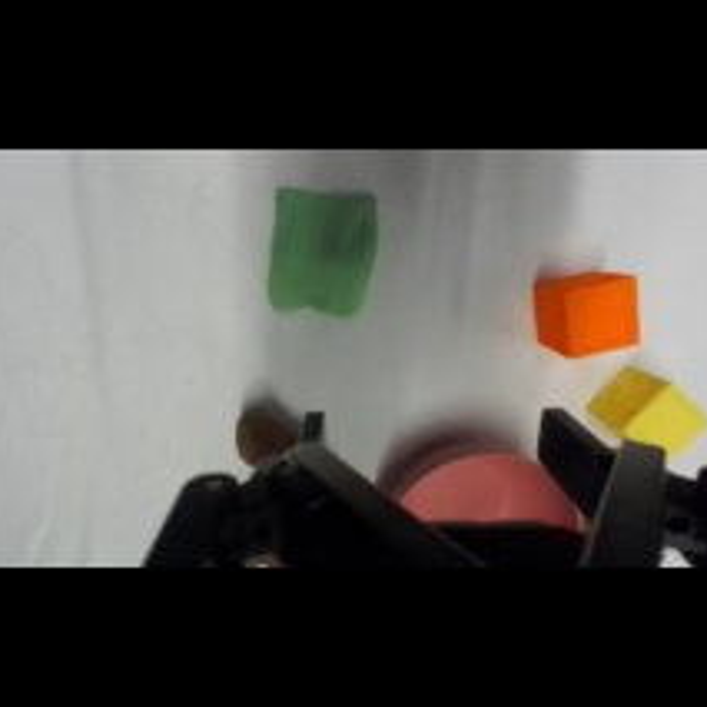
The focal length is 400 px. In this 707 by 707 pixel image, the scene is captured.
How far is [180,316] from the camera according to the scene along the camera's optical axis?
0.345 meters

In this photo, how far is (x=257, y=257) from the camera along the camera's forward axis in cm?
33.8

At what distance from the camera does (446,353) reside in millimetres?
365

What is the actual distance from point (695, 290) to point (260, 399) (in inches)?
15.99

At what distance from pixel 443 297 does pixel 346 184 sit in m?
0.124

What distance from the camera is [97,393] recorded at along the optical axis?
0.356m

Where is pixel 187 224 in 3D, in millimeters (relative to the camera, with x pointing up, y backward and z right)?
(105, -329, -135)

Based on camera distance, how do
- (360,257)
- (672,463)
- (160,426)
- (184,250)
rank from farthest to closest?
(672,463) → (160,426) → (184,250) → (360,257)

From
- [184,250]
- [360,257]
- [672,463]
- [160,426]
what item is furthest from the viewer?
[672,463]

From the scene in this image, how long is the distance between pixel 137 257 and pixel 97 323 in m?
0.068

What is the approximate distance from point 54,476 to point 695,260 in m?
0.614

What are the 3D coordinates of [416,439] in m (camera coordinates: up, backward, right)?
(-0.083, -0.382, 0.060)

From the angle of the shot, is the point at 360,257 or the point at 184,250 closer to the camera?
the point at 360,257

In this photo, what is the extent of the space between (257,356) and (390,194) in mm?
178

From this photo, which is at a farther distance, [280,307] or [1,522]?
[1,522]

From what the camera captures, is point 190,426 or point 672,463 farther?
point 672,463

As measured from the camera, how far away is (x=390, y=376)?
1.203 ft

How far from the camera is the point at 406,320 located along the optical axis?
357 millimetres

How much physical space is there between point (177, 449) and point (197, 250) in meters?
0.182

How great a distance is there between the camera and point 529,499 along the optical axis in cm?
38.4

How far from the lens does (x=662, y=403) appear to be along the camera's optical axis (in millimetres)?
335

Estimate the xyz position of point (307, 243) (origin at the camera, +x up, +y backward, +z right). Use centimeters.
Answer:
(8.1, -29.7, -3.4)

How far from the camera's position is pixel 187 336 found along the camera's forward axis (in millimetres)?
349
